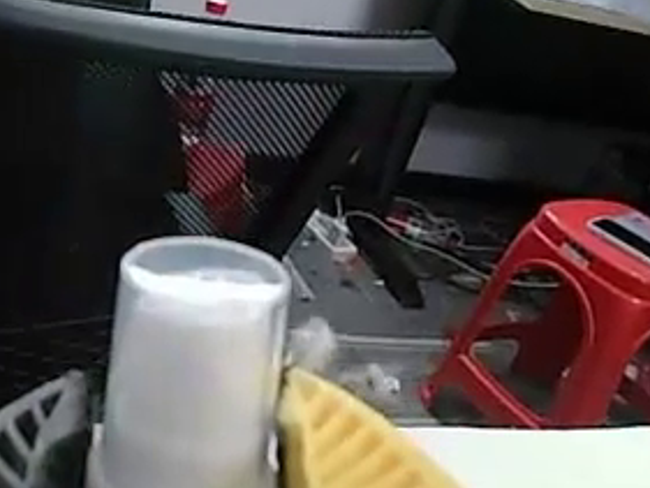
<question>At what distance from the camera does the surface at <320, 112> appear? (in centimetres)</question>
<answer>52.5 cm</answer>
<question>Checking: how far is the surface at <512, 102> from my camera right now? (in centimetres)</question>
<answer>245.9 cm</answer>
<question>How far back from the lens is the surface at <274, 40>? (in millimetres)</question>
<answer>486 mm</answer>
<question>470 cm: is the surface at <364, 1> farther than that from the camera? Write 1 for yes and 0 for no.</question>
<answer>0</answer>
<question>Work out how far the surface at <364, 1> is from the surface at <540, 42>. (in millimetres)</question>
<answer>395 mm</answer>
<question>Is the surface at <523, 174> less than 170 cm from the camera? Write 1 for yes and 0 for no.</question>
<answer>0</answer>
